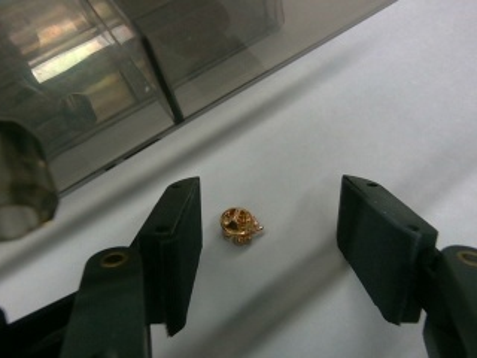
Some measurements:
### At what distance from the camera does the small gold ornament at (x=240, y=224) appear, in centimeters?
11.1

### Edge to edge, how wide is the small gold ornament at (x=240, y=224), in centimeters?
1.3

